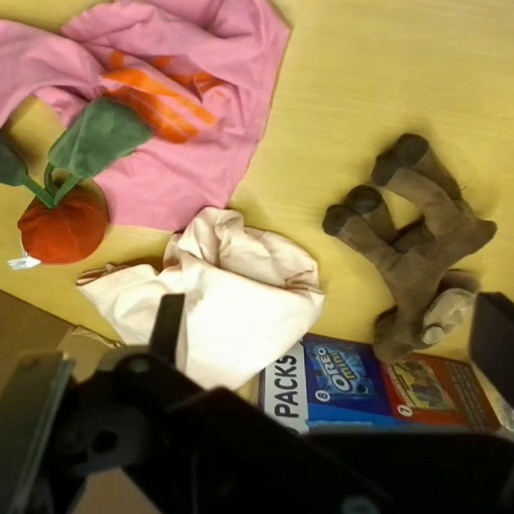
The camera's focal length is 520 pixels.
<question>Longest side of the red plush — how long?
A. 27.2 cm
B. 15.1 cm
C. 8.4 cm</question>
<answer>C</answer>
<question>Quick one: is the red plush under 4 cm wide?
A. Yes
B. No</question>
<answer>B</answer>
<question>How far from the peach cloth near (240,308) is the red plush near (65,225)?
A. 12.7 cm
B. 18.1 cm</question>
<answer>B</answer>
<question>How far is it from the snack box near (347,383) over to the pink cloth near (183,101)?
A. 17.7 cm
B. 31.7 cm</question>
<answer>B</answer>
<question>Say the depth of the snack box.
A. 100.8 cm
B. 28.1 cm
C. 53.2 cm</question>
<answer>C</answer>
